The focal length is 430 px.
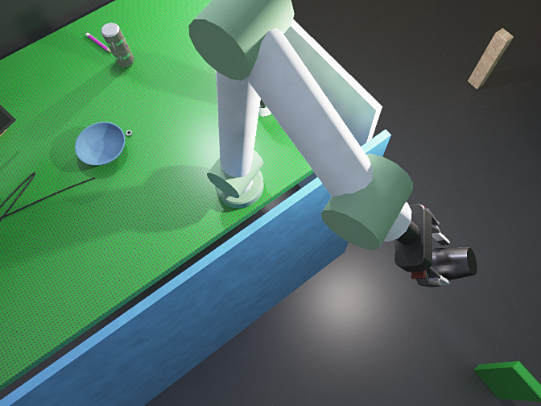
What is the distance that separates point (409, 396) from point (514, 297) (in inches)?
25.83

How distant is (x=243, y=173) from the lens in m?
1.030

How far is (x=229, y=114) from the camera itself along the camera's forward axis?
75.5cm

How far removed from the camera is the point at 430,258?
714mm

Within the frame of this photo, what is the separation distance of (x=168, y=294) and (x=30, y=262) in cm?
44.5

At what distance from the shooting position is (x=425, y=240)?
71.3 cm

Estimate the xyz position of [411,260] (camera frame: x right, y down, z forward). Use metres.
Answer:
(0.236, 0.096, 0.710)

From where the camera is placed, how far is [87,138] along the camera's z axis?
4.101ft

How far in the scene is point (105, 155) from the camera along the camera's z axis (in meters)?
1.242

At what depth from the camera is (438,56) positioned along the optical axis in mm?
2427

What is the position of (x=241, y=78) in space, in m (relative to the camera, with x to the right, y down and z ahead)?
(-0.040, -0.172, 0.596)

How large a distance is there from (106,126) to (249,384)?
1.198 meters

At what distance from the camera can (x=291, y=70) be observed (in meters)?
0.570

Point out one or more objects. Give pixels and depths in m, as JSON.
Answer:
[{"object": "bowl", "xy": [100, 143], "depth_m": 1.259}, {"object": "can", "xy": [117, 44], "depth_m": 1.280}, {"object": "cup", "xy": [454, 263], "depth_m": 0.796}]

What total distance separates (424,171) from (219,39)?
1816mm
